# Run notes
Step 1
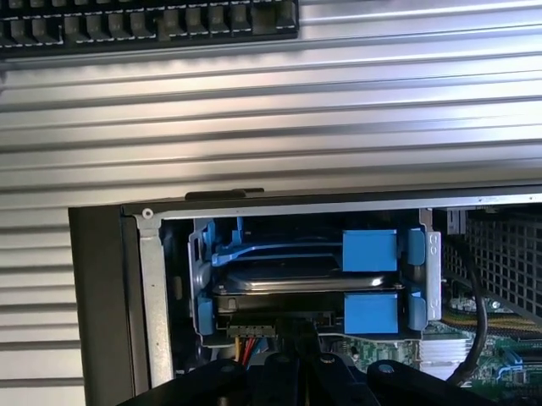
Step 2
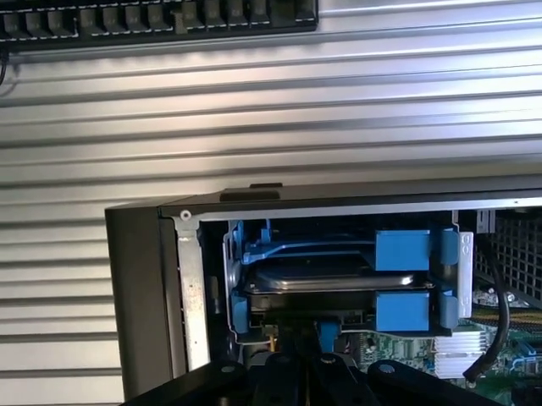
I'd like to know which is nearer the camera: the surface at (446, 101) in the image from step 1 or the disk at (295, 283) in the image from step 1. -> The disk at (295, 283) in the image from step 1.
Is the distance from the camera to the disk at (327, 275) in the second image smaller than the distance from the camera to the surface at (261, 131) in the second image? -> Yes.
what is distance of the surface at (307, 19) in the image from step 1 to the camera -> Approx. 31.1cm.
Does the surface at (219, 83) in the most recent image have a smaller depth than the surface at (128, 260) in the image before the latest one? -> No.
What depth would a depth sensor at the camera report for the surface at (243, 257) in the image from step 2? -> Approx. 18.6cm.
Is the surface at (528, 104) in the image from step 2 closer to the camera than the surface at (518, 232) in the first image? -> No.
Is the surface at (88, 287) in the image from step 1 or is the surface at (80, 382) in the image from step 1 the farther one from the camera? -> The surface at (80, 382) in the image from step 1.
